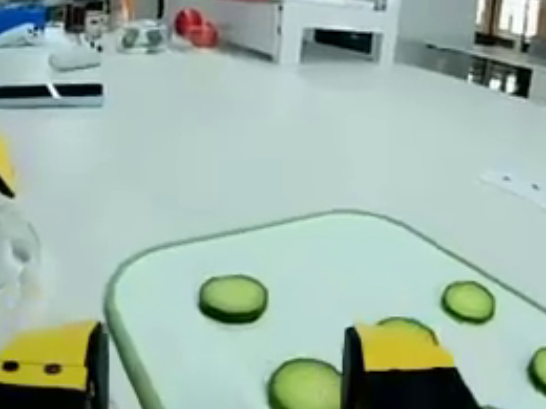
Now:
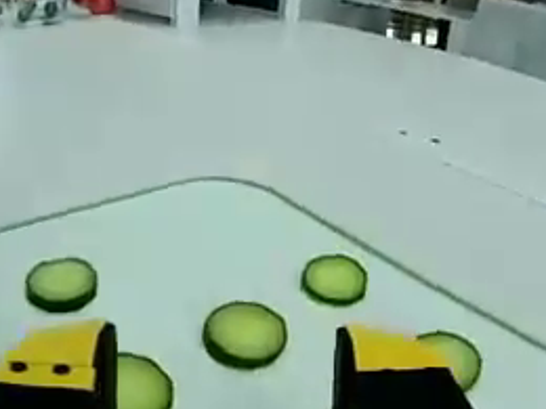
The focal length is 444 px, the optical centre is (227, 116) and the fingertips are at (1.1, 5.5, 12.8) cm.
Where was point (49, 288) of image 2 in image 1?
[223, 301]
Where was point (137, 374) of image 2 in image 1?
[316, 377]
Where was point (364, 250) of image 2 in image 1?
[488, 279]
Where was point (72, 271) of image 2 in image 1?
[244, 287]
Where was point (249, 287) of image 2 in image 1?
[401, 305]
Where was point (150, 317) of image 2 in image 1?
[318, 328]
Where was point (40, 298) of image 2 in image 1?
[215, 310]
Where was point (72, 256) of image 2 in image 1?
[241, 274]
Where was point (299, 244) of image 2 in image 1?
[435, 271]
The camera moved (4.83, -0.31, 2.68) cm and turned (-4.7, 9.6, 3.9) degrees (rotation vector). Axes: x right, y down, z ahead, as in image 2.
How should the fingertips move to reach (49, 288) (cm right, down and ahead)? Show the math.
Same point in image 1: (223, 301)
Lens distortion: too large to triangulate
Depth: about 17.1 cm
Right of the camera: about -7.7 cm
Down from the camera: about 7.5 cm
From the fingertips = (right, down, depth) - fingertips = (-7.7, 7.5, 17.1) - (1.1, 5.5, 12.8) = (-8.8, 2.0, 4.3) cm
Between the fingers? no
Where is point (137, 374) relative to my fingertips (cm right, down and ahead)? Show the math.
Same point in image 1: (316, 377)
Lens distortion: too large to triangulate
Depth: about 13.4 cm
Right of the camera: about -3.2 cm
Down from the camera: about 9.1 cm
From the fingertips = (right, down, depth) - fingertips = (-3.2, 9.1, 13.4) - (1.1, 5.5, 12.8) = (-4.3, 3.6, 0.6) cm
Between the fingers? no
